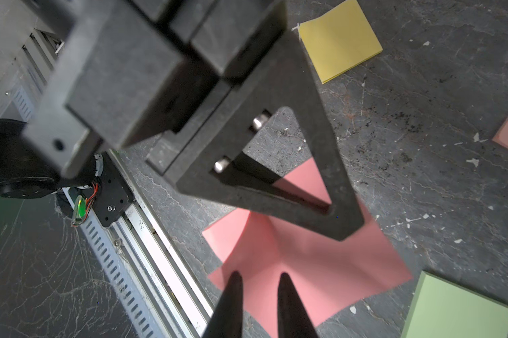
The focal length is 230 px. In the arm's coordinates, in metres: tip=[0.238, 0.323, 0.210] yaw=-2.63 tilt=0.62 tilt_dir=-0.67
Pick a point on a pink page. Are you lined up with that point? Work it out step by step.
Pink page: pixel (340, 272)
Going straight down, the gripper lands at: (305, 213)
Error right in the picture ≈ 0.032 m
Error up in the picture ≈ -0.002 m
Picture right, in the arm's axes = (cos(yaw), sin(yaw)) = (cos(-2.63), sin(-2.63)) = (-0.872, -0.490)
Picture up, in the arm's axes = (-sin(yaw), cos(yaw)) = (0.490, -0.872)
Move = error right * picture right + error up * picture up = 0.032 * (-0.872, -0.490) + (-0.002) * (0.490, -0.872) = (-0.029, -0.014) m
Target = tip + move = (0.238, 0.323) + (-0.029, -0.014) = (0.209, 0.309) m
Length of the move = sqrt((-0.029)^2 + (-0.014)^2) = 0.032 m
Lined up (within 0.02 m)? 0.032 >= 0.02, so no
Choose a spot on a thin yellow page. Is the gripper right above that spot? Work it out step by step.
Thin yellow page: pixel (338, 37)
Going straight down, the gripper lands at: (305, 213)
Error right in the picture ≈ 0.044 m
Error up in the picture ≈ 0.208 m
Picture right, in the arm's axes = (cos(yaw), sin(yaw)) = (cos(-2.63), sin(-2.63)) = (-0.872, -0.490)
Picture up, in the arm's axes = (-sin(yaw), cos(yaw)) = (0.490, -0.872)
Move = error right * picture right + error up * picture up = 0.044 * (-0.872, -0.490) + 0.208 * (0.490, -0.872) = (0.064, -0.203) m
Target = tip + move = (0.238, 0.323) + (0.064, -0.203) = (0.302, 0.120) m
Length of the move = sqrt(0.064^2 + (-0.203)^2) = 0.213 m
Lined up (within 0.02 m)? 0.213 >= 0.02, so no
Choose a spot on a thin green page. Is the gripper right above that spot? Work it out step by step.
Thin green page: pixel (456, 323)
Going straight down, the gripper lands at: (305, 213)
Error right in the picture ≈ 0.153 m
Error up in the picture ≈ -0.095 m
Picture right, in the arm's axes = (cos(yaw), sin(yaw)) = (cos(-2.63), sin(-2.63)) = (-0.872, -0.490)
Picture up, in the arm's axes = (-sin(yaw), cos(yaw)) = (0.490, -0.872)
Move = error right * picture right + error up * picture up = 0.153 * (-0.872, -0.490) + (-0.095) * (0.490, -0.872) = (-0.180, 0.008) m
Target = tip + move = (0.238, 0.323) + (-0.180, 0.008) = (0.058, 0.331) m
Length of the move = sqrt((-0.180)^2 + 0.008^2) = 0.180 m
Lined up (within 0.02 m)? 0.180 >= 0.02, so no
